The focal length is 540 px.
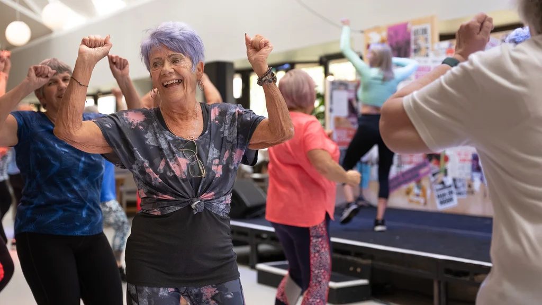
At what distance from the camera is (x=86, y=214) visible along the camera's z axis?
2.22 metres

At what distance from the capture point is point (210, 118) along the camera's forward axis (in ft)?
5.80

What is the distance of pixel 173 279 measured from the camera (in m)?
1.62

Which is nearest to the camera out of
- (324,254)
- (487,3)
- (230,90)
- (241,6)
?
(324,254)

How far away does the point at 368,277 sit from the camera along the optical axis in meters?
4.17

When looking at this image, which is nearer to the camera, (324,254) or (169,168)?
(169,168)

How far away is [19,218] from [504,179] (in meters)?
1.83

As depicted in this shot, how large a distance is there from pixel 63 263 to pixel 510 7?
1.78 metres

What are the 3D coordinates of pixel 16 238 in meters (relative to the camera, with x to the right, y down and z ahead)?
(-1.02, 0.34, 2.15)

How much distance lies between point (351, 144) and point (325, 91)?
2.37m

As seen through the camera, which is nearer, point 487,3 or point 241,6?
point 487,3

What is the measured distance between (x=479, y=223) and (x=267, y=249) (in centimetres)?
228

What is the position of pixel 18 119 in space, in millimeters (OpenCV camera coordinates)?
(-1010, -130, 2152)

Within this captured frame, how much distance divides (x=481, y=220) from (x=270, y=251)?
7.44 feet

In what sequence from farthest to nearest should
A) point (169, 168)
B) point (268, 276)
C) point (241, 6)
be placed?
point (241, 6) → point (268, 276) → point (169, 168)

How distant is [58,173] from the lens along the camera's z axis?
2.19 metres

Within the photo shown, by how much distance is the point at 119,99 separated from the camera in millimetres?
3135

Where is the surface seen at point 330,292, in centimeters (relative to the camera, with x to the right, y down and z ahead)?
(45, 105, 403)

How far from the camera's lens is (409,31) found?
242 inches

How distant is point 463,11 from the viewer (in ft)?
19.1

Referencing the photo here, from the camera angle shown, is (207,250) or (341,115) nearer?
(207,250)

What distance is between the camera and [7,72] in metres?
2.30

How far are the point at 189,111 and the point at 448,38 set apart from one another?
5054mm
